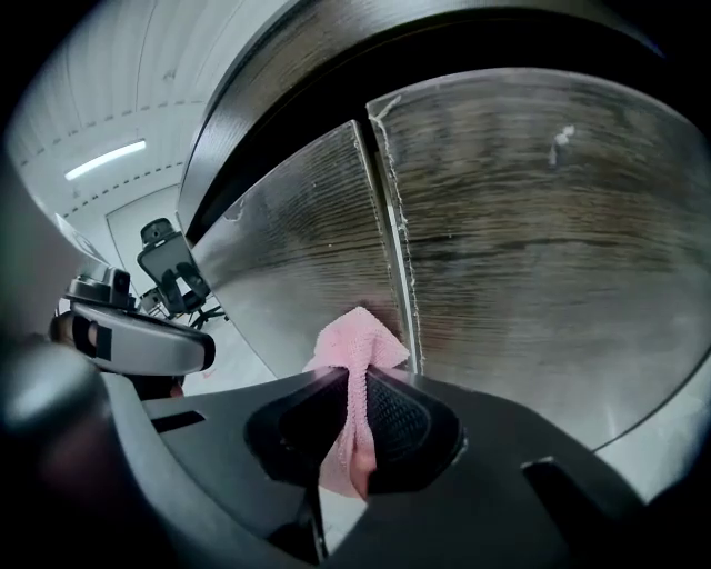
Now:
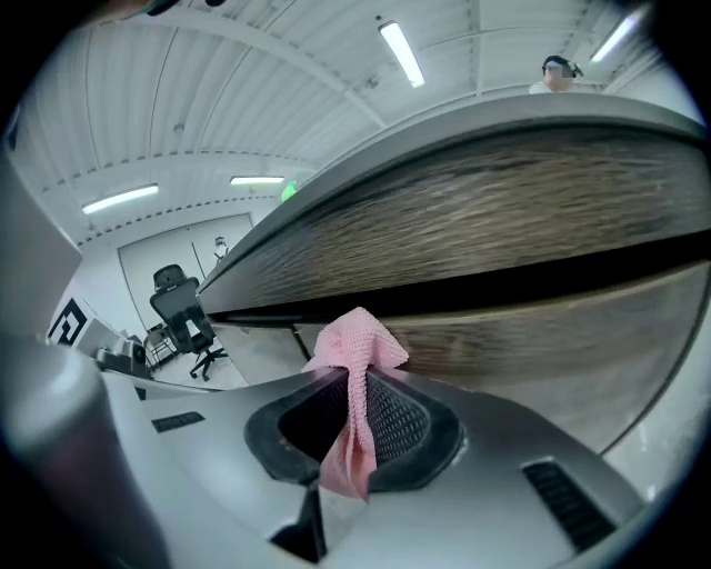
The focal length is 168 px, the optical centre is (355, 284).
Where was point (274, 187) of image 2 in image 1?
hidden
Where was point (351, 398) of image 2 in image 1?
moved
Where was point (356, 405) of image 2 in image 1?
moved
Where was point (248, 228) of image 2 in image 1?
hidden
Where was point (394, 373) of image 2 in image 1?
on the gripper
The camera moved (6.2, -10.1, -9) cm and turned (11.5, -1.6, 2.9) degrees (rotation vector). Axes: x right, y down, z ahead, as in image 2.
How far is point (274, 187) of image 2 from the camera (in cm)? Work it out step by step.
In image 1: hidden, so can't triangulate
Depth by eye ≈ 397.8 cm
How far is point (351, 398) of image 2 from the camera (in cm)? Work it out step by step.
In image 1: it moved, so can't triangulate
Depth by eye ≈ 9.5 cm
